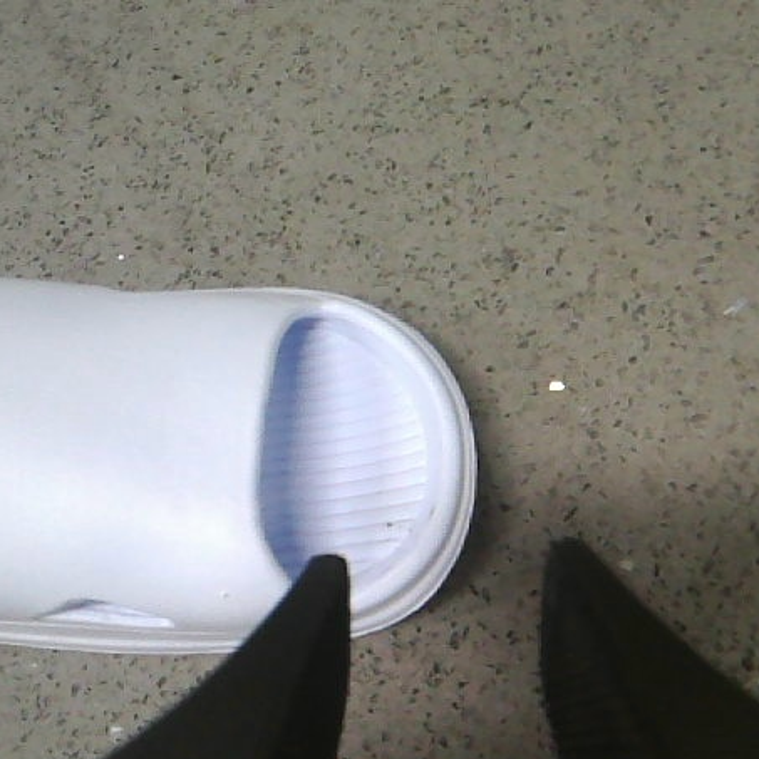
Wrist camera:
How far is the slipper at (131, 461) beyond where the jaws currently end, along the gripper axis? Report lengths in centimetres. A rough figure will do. 7 centimetres.
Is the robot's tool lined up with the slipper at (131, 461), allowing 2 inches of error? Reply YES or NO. NO.
